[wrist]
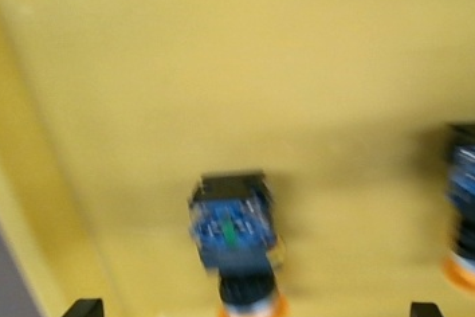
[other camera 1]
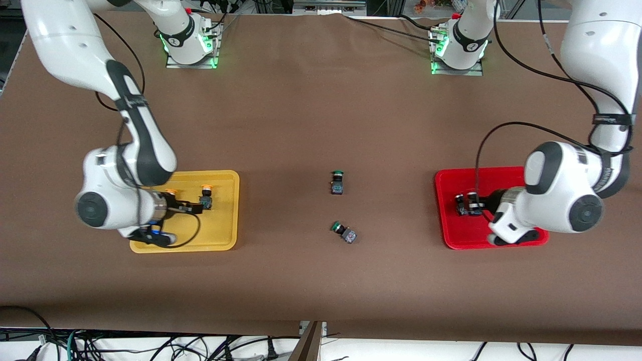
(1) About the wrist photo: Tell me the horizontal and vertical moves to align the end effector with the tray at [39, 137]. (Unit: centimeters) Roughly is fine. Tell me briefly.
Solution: Approximately 12 cm to the left and 4 cm up.
